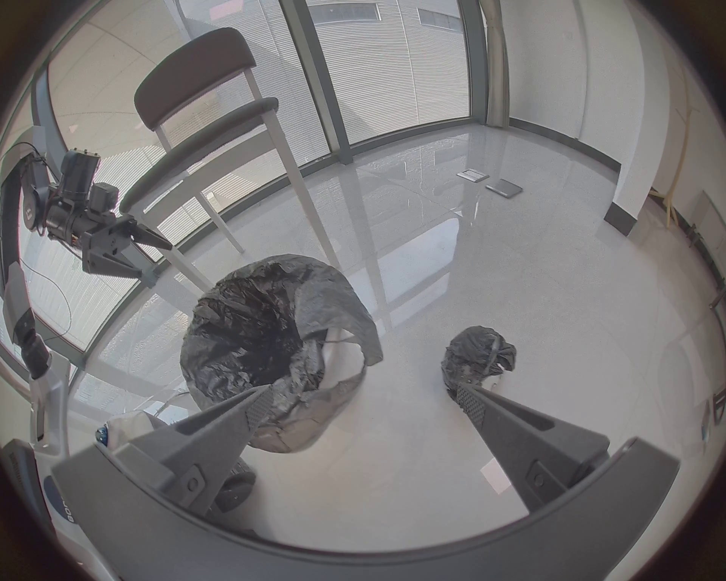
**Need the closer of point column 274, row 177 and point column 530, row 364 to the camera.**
Pretty sure it's point column 530, row 364.

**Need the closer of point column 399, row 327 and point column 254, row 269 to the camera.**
Pretty sure it's point column 254, row 269.

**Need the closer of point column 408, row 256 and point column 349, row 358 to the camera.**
Pretty sure it's point column 349, row 358.

